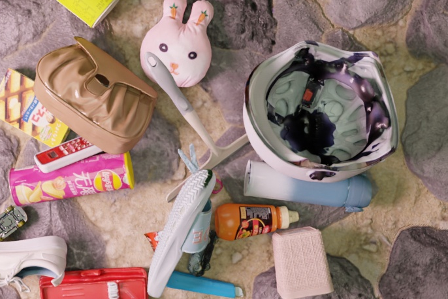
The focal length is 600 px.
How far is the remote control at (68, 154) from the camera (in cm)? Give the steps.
Edge pixels: (38, 167), (94, 145)
True size across the line of sight ≈ 10.5 cm
Size in the image = √((94 - 38)² + (167 - 145)²) = 60 px
Depth = focal length · true size / size in the image = 600 · 10.5 / 60 = 105.0 cm
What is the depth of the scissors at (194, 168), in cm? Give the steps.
Edge pixels: (179, 148), (214, 194)
True size across the line of sight ≈ 10.0 cm
Size in the image = √((214 - 179)² + (194 - 148)²) = 58 px
Depth = focal length · true size / size in the image = 600 · 10.0 / 58 = 103.4 cm
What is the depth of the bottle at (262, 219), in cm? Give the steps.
Edge pixels: (214, 220), (298, 220)
True size across the line of sight ≈ 15.1 cm
Size in the image = 298 - 214 = 84 px
Depth = focal length · true size / size in the image = 600 · 15.1 / 84 = 107.9 cm
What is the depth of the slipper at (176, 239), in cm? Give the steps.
Edge pixels: (207, 169), (147, 294)
True size across the line of sight ≈ 23.7 cm
Size in the image = √((207 - 147)² + (294 - 169)²) = 139 px
Depth = focal length · true size / size in the image = 600 · 23.7 / 139 = 102.3 cm
